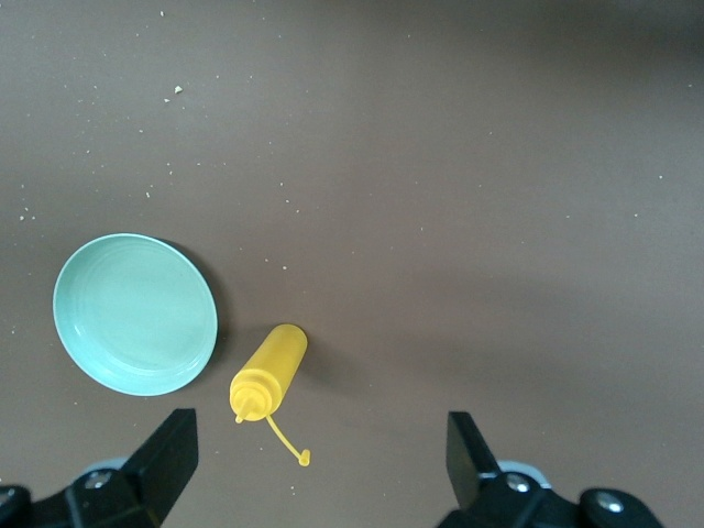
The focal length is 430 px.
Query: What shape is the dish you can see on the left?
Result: The dish is round.
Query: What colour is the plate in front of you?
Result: The plate is light turquoise.
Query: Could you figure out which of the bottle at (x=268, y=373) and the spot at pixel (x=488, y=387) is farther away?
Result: The spot at pixel (x=488, y=387)
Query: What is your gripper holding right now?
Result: Nothing
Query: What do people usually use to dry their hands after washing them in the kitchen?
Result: A towel
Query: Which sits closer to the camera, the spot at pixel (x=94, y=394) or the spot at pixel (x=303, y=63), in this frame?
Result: The spot at pixel (x=303, y=63)
